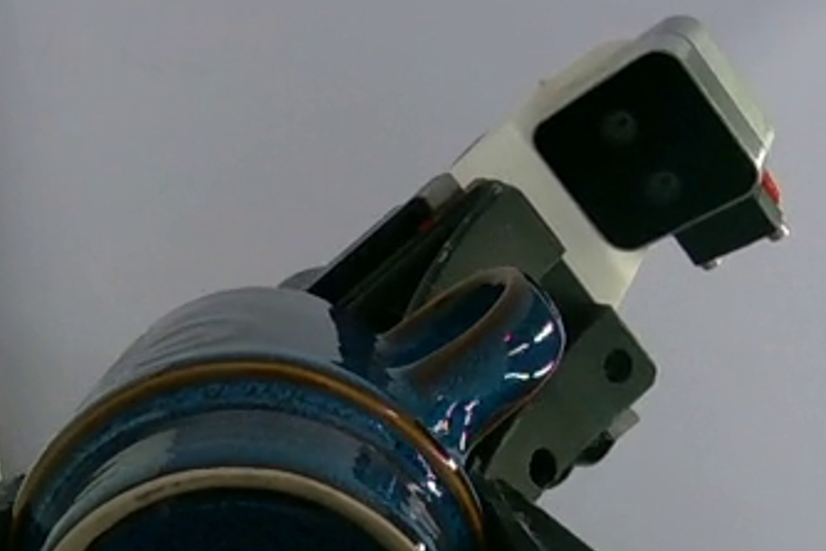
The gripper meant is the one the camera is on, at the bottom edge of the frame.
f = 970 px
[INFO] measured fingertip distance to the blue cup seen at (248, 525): 41 mm
